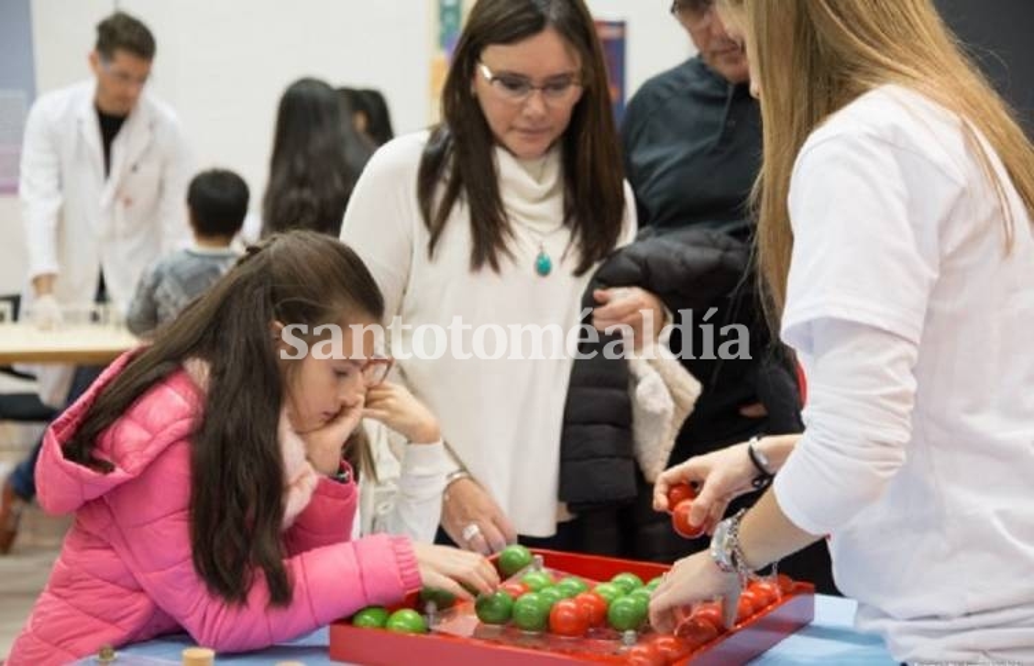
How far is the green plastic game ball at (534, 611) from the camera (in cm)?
226.1
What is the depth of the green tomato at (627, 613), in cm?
224.6
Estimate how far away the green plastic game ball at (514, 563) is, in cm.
247.0
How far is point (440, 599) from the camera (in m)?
2.330
